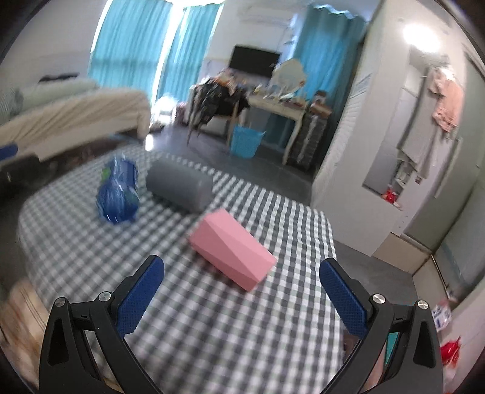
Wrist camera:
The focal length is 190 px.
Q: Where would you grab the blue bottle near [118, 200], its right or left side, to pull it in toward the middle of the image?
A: right
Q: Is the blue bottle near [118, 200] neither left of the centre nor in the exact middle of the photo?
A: no
